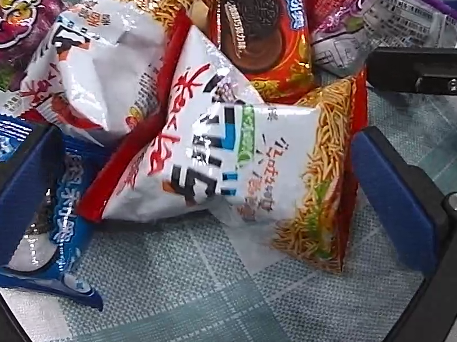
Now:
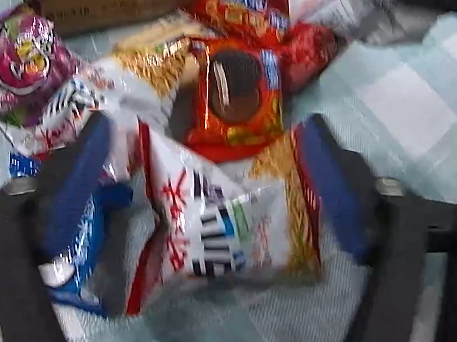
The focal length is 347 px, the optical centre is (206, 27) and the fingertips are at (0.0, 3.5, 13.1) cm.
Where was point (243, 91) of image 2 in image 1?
[262, 33]
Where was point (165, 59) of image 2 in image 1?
out of view
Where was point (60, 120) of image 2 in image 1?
[45, 67]
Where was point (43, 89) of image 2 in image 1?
[28, 41]
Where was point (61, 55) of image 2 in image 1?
[51, 4]
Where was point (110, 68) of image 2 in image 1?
[104, 1]
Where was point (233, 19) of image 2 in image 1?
out of view
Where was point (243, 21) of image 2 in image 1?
out of view
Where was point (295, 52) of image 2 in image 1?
out of view
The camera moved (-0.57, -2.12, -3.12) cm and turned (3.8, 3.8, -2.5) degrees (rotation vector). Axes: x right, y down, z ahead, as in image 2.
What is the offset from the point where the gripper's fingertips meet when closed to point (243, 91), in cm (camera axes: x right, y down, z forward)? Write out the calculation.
Same point in image 1: (262, 33)
Lens distortion: small
Corrected for the turn = (262, 33) rotated by (-3.8, -3.8, 2.5) degrees = (238, 58)
Shift in y = 58 - 91 = -33 px
Pixels from centre = 58 - 27 = 31 px
Depth = (focal length * move down - pixels from centre * move ahead) / shift = (347 * (-2.12) - 31 * (-3.12)) / (-33) = (-735.64 - (-96.72)) / (-33) = -638.92 / (-33) = 19.4 cm
Right of the camera = (x - centre x) * depth / focal length = (243 - 206) * 19.4 / 347 = 2.1 cm
Down from the camera = (y - centre y) * depth / focal length = (91 - 27) * 19.4 / 347 = 3.6 cm
From the fingertips = (right, down, depth) - fingertips = (2.1, 3.6, 19.4) - (0.0, 3.5, 13.1) = (2.1, 0.1, 6.3) cm
Would the fingertips close on that exact spot? no
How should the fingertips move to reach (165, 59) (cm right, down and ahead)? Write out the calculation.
Same point in image 1: out of view, so can't triangulate
Depth ~ 18.3 cm
Right of the camera = (x - centre x) * depth / focal length = (165 - 206) * 18.3 / 347 = -2.2 cm
Down from the camera = (y - centre y) * depth / focal length = (59 - 27) * 18.3 / 347 = 1.7 cm
From the fingertips = (right, down, depth) - fingertips = (-2.2, 1.7, 18.3) - (0.0, 3.5, 13.1) = (-2.2, -1.8, 5.2) cm
Would the fingertips close on that exact spot? no
